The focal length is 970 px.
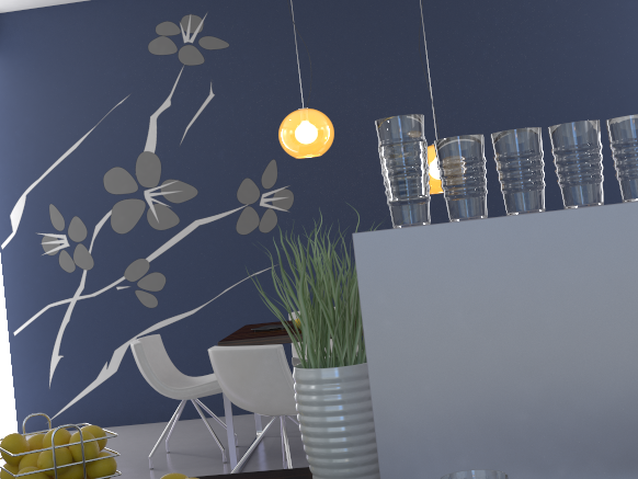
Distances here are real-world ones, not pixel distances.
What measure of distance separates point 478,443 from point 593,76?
6719 millimetres

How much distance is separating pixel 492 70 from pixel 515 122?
44cm

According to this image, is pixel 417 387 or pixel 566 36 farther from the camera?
pixel 566 36

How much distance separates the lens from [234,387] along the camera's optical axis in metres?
5.14

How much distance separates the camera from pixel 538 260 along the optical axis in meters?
1.35

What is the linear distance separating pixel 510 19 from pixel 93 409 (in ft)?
15.0

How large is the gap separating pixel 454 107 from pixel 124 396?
11.5 feet

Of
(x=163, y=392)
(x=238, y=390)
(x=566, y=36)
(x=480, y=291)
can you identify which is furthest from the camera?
(x=566, y=36)

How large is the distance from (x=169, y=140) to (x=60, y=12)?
1.42 metres

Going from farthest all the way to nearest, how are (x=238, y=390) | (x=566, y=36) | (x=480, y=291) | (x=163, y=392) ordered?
(x=566, y=36) → (x=163, y=392) → (x=238, y=390) → (x=480, y=291)

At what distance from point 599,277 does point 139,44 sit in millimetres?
6974

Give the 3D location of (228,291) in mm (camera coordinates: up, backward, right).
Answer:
(-414, -7814, -729)

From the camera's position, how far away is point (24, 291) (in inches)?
312

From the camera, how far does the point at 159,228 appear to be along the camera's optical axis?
7.85 metres

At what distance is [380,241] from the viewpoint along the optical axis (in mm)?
1362

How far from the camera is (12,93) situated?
7.94m

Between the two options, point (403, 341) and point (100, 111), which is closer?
point (403, 341)

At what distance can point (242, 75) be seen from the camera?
7801 mm

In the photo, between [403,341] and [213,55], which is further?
[213,55]

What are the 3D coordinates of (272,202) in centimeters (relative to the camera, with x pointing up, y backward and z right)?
(30, -779, -38)

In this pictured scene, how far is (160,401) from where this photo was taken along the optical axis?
786 cm

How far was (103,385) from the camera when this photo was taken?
789cm

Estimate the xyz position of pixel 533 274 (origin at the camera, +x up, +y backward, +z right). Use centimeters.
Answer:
(-5, -135, 29)
